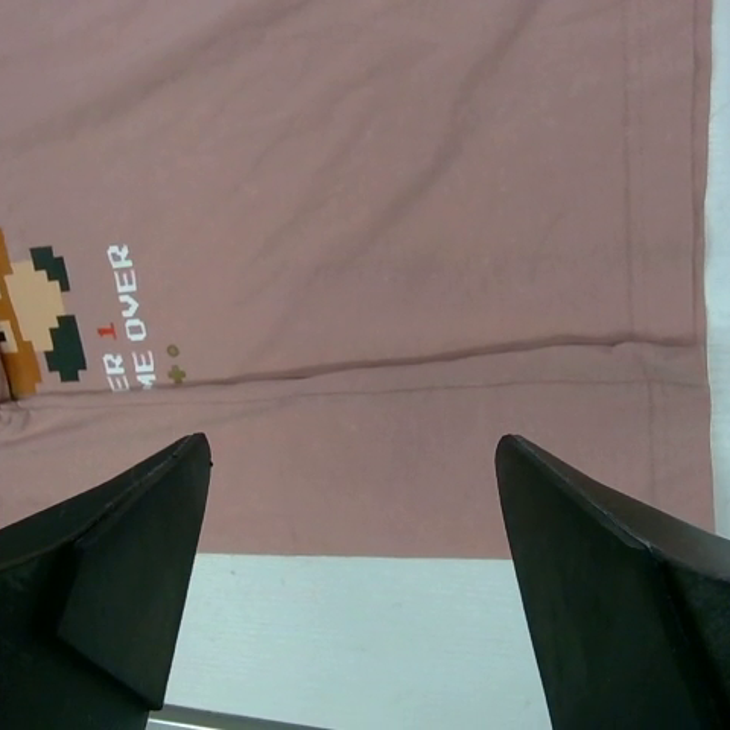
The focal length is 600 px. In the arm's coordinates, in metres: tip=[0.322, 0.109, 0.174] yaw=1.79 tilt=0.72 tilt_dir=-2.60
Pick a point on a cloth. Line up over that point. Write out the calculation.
Cloth: at (361, 239)
Spot straight below the gripper: (442, 347)
Offset right in the picture: about -0.041 m
Offset up in the picture: about 0.054 m
Picture right, in the arm's axes = (cos(yaw), sin(yaw)) = (cos(1.79), sin(1.79)) = (-0.217, 0.976)
Picture up, in the arm's axes = (-sin(yaw), cos(yaw)) = (-0.976, -0.217)
Move = offset right * picture right + offset up * picture up = -0.041 * (-0.217, 0.976) + 0.054 * (-0.976, -0.217) = (-0.044, -0.052) m
New position = tip + move = (0.322, 0.109) + (-0.044, -0.052) = (0.278, 0.057) m
Length of the move = sqrt((-0.044)^2 + (-0.052)^2) = 0.068 m
Lined up before the move (within 0.02 m)? 0.068 >= 0.02, so no
